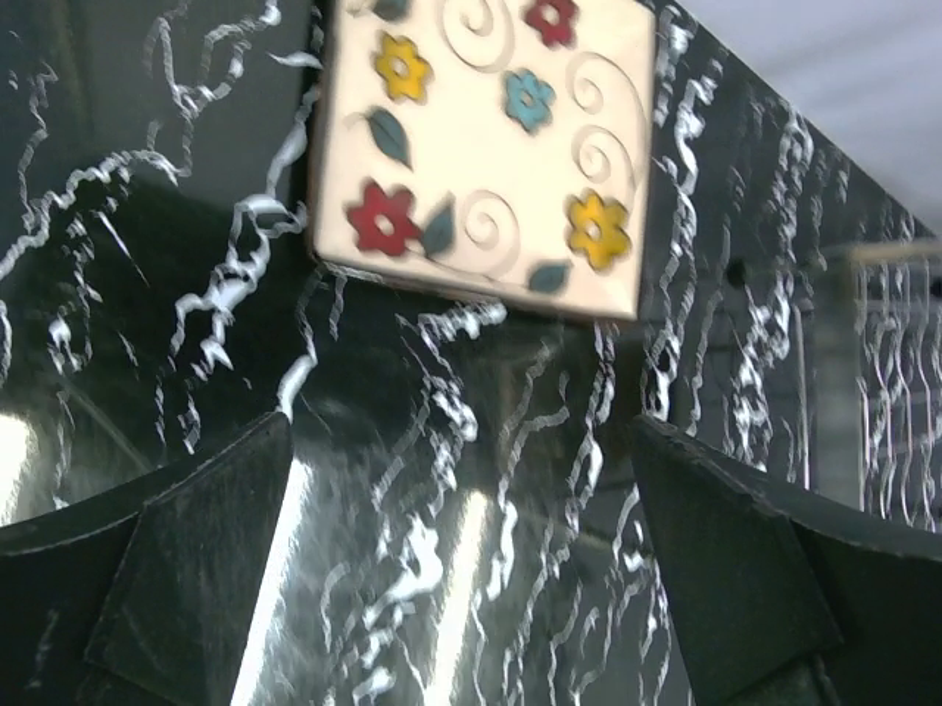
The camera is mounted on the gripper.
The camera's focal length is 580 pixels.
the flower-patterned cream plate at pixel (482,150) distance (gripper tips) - 21.2 cm
